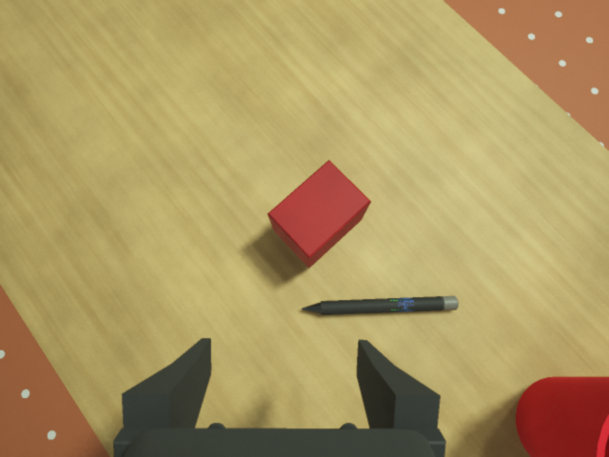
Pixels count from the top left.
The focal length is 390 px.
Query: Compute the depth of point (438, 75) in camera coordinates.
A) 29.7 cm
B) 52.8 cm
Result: A
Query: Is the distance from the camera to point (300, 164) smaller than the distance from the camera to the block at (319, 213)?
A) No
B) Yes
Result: A
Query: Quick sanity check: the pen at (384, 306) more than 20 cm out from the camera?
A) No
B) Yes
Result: B
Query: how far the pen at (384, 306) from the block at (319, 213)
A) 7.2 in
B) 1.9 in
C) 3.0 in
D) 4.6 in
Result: C
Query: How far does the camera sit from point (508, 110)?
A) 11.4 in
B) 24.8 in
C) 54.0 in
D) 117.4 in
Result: A
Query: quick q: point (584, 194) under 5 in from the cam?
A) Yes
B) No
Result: B
